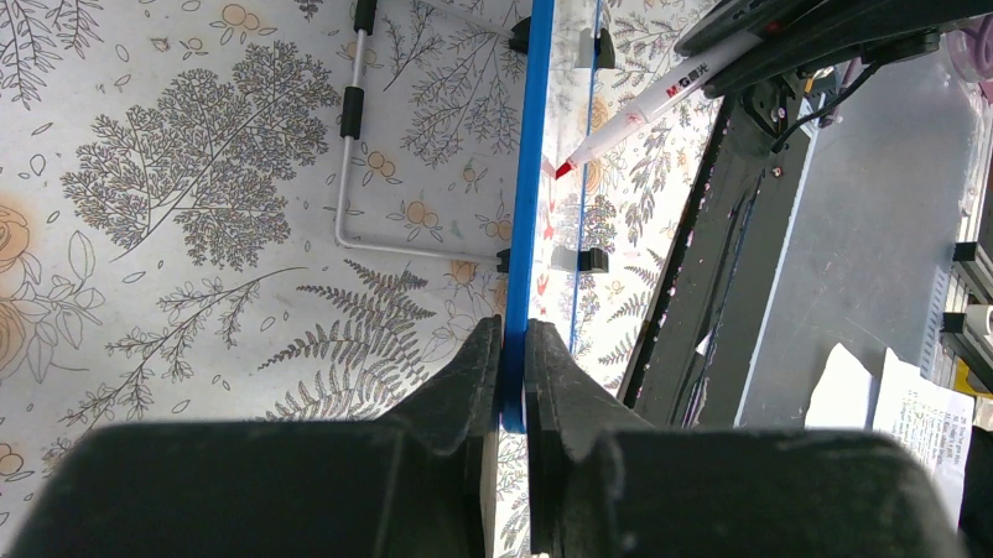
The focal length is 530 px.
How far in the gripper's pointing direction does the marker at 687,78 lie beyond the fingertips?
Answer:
0.075 metres
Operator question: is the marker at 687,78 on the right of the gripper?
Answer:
Yes
